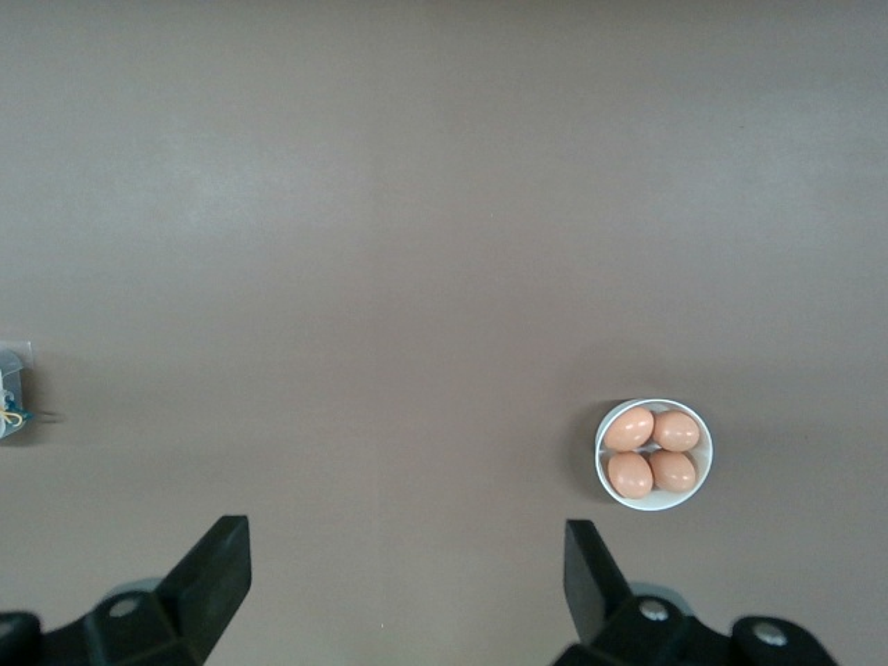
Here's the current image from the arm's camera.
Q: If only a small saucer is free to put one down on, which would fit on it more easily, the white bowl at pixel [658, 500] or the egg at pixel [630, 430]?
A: the egg
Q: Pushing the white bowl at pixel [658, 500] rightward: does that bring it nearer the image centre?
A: no
